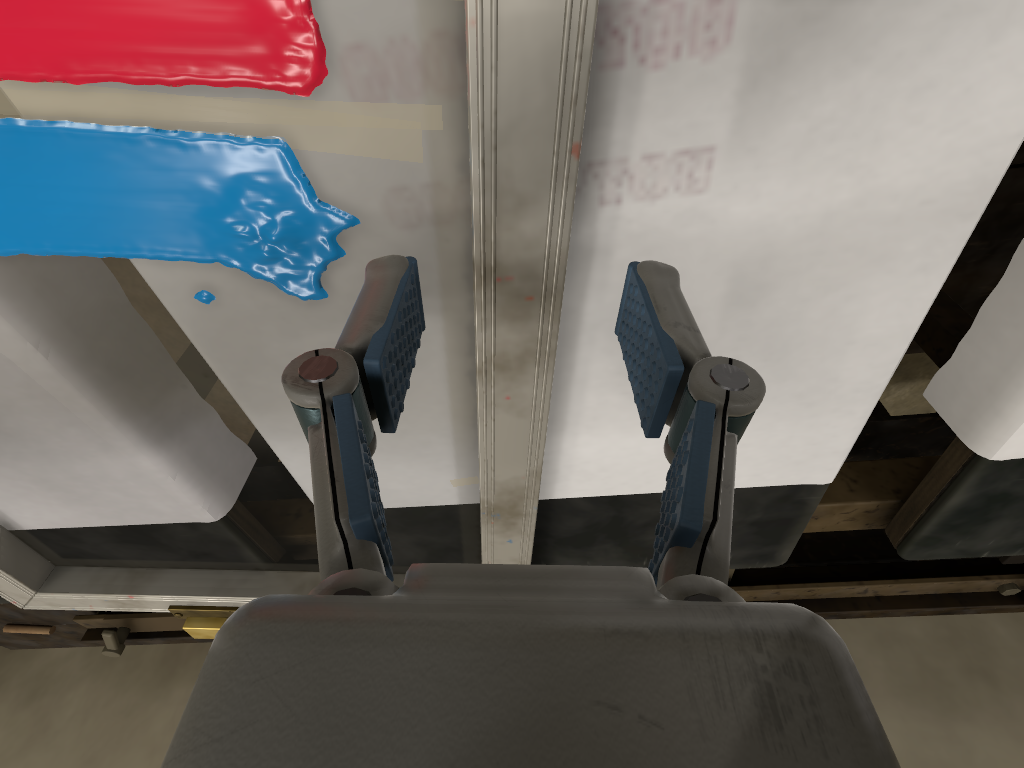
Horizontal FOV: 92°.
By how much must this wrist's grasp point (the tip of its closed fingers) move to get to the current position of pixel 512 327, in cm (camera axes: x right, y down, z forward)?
(-0.2, -0.6, 7.2)

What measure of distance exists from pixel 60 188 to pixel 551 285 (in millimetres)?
193

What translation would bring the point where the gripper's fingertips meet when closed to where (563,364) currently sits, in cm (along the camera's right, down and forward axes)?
(2.4, 0.8, 11.9)

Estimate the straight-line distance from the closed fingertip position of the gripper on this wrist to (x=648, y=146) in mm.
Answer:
94

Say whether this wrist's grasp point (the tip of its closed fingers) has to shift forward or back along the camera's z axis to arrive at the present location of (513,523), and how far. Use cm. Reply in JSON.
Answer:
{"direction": "forward", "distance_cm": 18.3}

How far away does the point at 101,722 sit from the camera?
58.59 inches

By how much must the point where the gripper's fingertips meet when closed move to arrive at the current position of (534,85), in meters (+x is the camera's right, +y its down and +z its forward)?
(0.004, -0.070, 0.010)

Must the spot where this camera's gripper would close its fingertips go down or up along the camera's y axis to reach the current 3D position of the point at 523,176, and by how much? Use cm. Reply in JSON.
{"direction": "up", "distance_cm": 5.1}

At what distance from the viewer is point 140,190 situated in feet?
0.623

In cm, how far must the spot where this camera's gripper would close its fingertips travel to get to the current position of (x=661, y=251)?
10.3

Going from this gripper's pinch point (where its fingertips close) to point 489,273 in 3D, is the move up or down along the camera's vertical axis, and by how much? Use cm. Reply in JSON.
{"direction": "up", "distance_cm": 2.5}

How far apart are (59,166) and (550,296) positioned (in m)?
0.191

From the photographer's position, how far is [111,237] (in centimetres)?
20.4

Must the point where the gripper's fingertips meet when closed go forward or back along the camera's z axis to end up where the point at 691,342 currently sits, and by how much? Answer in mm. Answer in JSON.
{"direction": "back", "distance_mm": 26}

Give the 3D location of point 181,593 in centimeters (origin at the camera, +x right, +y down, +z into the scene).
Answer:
(-27.3, 17.3, 40.6)

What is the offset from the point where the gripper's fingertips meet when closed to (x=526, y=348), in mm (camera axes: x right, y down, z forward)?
(4, 2, 80)

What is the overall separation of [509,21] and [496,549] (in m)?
0.299

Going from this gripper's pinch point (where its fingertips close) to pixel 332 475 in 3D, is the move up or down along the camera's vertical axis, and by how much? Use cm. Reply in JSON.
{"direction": "down", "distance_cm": 3.3}

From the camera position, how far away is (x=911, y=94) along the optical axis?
0.547 ft

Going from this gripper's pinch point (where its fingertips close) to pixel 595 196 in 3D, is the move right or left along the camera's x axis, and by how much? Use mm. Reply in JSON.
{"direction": "right", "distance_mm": 30}
